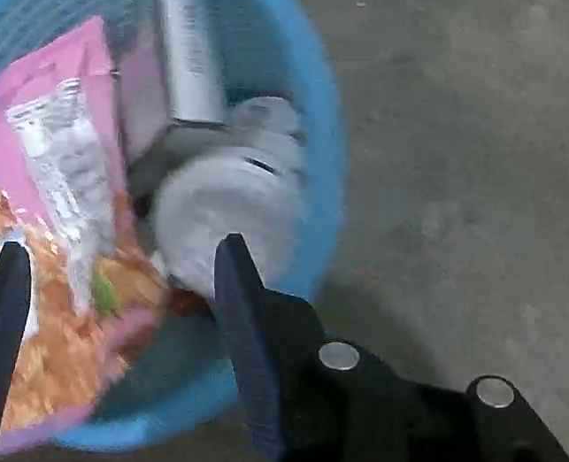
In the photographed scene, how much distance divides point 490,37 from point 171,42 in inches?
10.83

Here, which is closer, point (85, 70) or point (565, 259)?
point (85, 70)

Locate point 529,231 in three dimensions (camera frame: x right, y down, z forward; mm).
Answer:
(179, 8, 367)

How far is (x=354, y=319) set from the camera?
1.327 feet

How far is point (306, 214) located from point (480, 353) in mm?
245

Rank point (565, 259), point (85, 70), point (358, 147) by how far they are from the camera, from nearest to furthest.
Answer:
1. point (85, 70)
2. point (565, 259)
3. point (358, 147)

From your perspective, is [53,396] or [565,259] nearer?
[53,396]

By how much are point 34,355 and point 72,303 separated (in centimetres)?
2.9

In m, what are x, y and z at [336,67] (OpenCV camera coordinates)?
(0.044, -0.124, 0.415)

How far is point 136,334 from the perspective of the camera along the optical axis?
213 millimetres

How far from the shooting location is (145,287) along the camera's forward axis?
0.724 feet

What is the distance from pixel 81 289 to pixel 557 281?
318mm

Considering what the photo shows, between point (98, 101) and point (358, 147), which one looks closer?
point (98, 101)

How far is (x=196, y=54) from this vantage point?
8.24 inches

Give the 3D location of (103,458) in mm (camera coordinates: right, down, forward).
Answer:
(-154, 222, 468)

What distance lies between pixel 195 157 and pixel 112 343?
88mm

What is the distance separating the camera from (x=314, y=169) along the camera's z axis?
196 millimetres

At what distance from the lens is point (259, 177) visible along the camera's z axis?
22.6 cm

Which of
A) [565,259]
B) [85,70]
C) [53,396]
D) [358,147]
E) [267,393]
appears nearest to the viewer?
[267,393]

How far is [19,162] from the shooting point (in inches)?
8.93

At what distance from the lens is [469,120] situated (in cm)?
38.2

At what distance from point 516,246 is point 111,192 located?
28.5 cm

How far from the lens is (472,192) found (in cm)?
38.0
